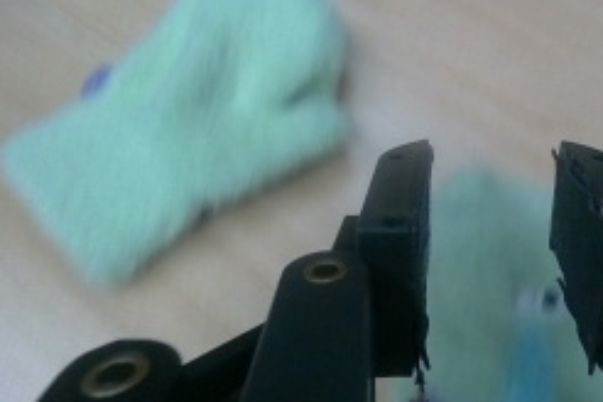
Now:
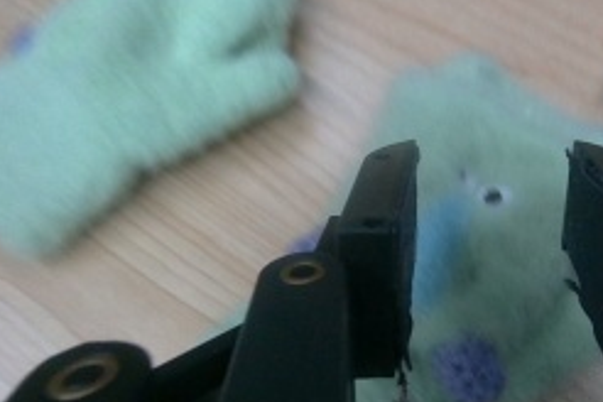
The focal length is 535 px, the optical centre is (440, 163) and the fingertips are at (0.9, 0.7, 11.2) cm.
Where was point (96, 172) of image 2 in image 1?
[164, 208]
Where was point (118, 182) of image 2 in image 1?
[183, 218]
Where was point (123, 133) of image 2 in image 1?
[190, 173]
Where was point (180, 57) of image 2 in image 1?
[241, 105]
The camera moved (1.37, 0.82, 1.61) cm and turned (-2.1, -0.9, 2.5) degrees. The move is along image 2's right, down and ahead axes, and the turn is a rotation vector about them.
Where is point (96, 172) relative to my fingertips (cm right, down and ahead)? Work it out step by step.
In image 1: (164, 208)
Lens distortion: small
With the camera's turn undone = (164, 208) rotated by (2.1, 0.9, -2.5) degrees = (177, 200)
Disparity in x = 177 − 96 = 81 px
Pixels from centre = 177 − 440 = -263 px
Depth = (focal length × move right − pixels from centre × move ahead) / disparity = (535 × 1.37 − (-263) × 1.61) / 81 = (732.95 − (-423.43)) / 81 = 1156.38 / 81 = 14.3 cm
Right of the camera = (x − centre x) × depth / focal length = (96 − 440) × 14.3 / 535 = -9.2 cm
Down from the camera = (y − centre y) × depth / focal length = (172 − 163) × 14.3 / 535 = 0.2 cm
Offset = (right, down, depth) − fingertips = (-9.2, 0.2, 14.3) − (0.9, 0.7, 11.2) = (-10.1, -0.5, 3.1) cm
Between the fingers? no
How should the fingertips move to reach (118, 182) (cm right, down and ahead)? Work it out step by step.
In image 1: (183, 218)
Lens distortion: small
With the camera's turn undone = (183, 218) rotated by (2.1, 0.9, -2.5) degrees = (196, 209)
Disparity in x = 196 − 118 = 78 px
Pixels from centre = 196 − 440 = -244 px
Depth = (focal length × move right − pixels from centre × move ahead) / disparity = (535 × 1.37 − (-244) × 1.61) / 78 = (732.95 − (-392.84)) / 78 = 1125.79 / 78 = 14.4 cm
Right of the camera = (x − centre x) × depth / focal length = (118 − 440) × 14.4 / 535 = -8.7 cm
Down from the camera = (y − centre y) × depth / focal length = (182 − 163) × 14.4 / 535 = 0.5 cm
Offset = (right, down, depth) − fingertips = (-8.7, 0.5, 14.4) − (0.9, 0.7, 11.2) = (-9.6, -0.2, 3.2) cm
Between the fingers? no
